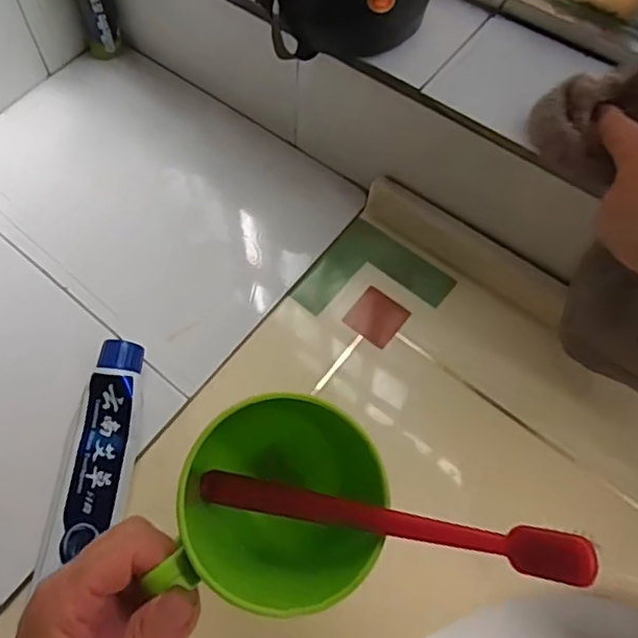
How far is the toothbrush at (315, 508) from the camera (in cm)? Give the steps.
Edge pixels: (202, 475), (598, 565)
Actual size parallel to the image plane ≈ 16.7 cm
Size in pixels = sqrt((598 - 202)^2 + (565 - 475)^2) = 406 px
Focal length ≈ 610 px
Distance from the camera = focal length * actual size / size in pixels = 610 * 16.7 / 406 = 25.1 cm
